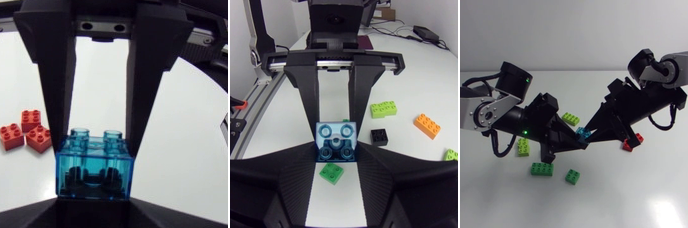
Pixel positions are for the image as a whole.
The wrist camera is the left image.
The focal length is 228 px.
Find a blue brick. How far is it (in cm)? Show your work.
Position in the image: (95, 167)
Edge pixels: (56, 162), (134, 166)
Span in the image = sqrt((134 - 56)^2 + (166 - 162)^2) = 78 px
Physical span: about 3.3 cm
Distance from the camera = focal length * physical span / span in the image = 228 * 3.3 / 78 = 9.6 cm
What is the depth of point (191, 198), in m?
0.294
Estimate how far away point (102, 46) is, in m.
0.688
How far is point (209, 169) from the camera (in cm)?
33.8
